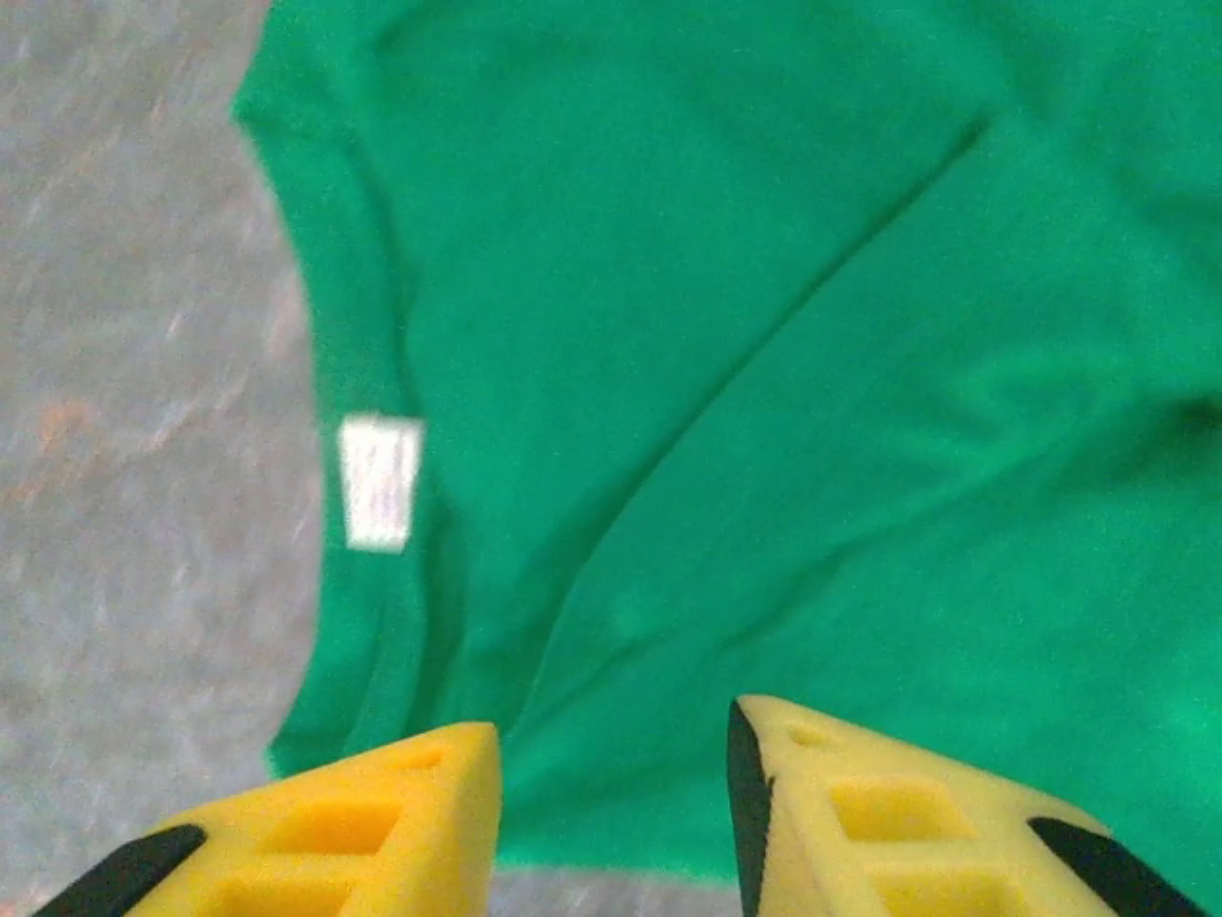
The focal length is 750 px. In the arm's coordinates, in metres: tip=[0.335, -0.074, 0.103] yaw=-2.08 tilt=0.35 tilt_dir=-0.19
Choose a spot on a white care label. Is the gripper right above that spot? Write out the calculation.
White care label: pixel (379, 447)
Going straight down, the gripper lands at: (657, 561)
Offset right in the picture: about -0.070 m
Offset up in the picture: about 0.027 m
Picture right, in the arm's axes = (cos(yaw), sin(yaw)) = (cos(-2.08), sin(-2.08)) = (-0.487, -0.873)
Picture up, in the arm's axes = (-sin(yaw), cos(yaw)) = (0.873, -0.487)
Move = offset right * picture right + offset up * picture up = -0.070 * (-0.487, -0.873) + 0.027 * (0.873, -0.487) = (0.058, 0.048) m
New position = tip + move = (0.335, -0.074) + (0.058, 0.048) = (0.393, -0.026) m
Distance to move = sqrt(0.058^2 + 0.048^2) = 0.075 m
Lined up (within 0.02 m)? 0.075 >= 0.02, so no
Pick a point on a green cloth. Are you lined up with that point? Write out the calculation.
Green cloth: pixel (795, 319)
Going straight down, the gripper lands at: (657, 561)
Offset right in the picture: about 0.032 m
Offset up in the picture: about 0.056 m
Picture right, in the arm's axes = (cos(yaw), sin(yaw)) = (cos(-2.08), sin(-2.08)) = (-0.487, -0.873)
Picture up, in the arm's axes = (-sin(yaw), cos(yaw)) = (0.873, -0.487)
Move = offset right * picture right + offset up * picture up = 0.032 * (-0.487, -0.873) + 0.056 * (0.873, -0.487) = (0.033, -0.055) m
New position = tip + move = (0.335, -0.074) + (0.033, -0.055) = (0.368, -0.129) m
Distance to move = sqrt(0.033^2 + (-0.055)^2) = 0.064 m
Lined up (within 0.02 m)? 0.064 >= 0.02, so no
